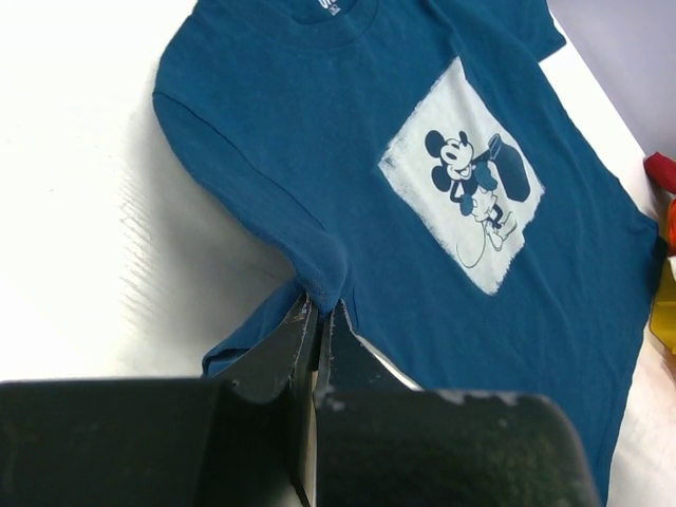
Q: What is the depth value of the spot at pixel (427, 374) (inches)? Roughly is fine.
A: 14
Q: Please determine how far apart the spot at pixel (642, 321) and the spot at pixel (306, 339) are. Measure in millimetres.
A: 633
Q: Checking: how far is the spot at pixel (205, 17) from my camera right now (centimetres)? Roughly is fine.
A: 28
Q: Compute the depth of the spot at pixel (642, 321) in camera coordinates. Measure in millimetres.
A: 562
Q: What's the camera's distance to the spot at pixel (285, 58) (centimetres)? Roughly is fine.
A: 32
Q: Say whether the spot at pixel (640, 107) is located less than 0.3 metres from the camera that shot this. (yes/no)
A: no
